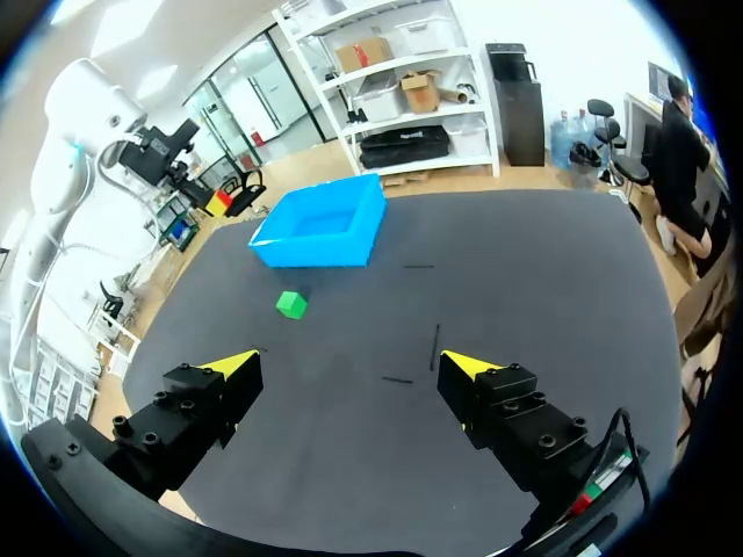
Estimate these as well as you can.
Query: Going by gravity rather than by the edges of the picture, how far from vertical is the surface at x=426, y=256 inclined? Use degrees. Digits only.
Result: 90
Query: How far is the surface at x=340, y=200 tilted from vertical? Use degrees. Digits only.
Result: 4
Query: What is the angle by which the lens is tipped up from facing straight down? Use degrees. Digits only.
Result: 43
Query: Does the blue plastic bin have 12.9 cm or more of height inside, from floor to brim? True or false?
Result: false
